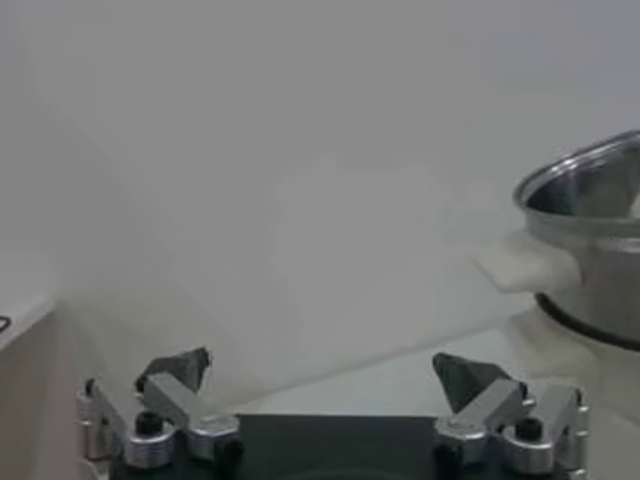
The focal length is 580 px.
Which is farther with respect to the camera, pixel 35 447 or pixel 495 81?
pixel 35 447

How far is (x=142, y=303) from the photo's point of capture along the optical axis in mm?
720

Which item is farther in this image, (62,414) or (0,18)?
(62,414)

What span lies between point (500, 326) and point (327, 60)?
374mm

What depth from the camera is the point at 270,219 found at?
27.28 inches

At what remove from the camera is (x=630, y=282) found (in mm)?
303

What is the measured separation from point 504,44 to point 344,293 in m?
0.34

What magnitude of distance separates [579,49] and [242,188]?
411mm

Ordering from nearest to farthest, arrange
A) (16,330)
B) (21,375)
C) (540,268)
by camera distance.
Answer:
(540,268) → (16,330) → (21,375)

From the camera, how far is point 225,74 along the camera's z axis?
0.66 meters

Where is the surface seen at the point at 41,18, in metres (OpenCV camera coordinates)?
(-0.329, -0.261, 0.657)

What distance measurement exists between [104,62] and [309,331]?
40.7cm

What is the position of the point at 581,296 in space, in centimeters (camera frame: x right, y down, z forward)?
(15.2, 3.3, 34.2)

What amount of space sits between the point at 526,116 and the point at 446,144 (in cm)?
9.5

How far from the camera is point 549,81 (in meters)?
0.65

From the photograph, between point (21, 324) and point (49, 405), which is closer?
point (21, 324)

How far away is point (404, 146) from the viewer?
670mm

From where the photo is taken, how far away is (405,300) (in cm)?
70.7

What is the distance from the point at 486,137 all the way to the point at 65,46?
504 mm

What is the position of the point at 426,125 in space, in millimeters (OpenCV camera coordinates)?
(122, -132, 663)

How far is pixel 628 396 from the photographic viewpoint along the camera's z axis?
13.42 inches

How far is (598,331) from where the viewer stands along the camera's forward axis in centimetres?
33.8

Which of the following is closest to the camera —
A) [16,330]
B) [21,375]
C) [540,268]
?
[540,268]
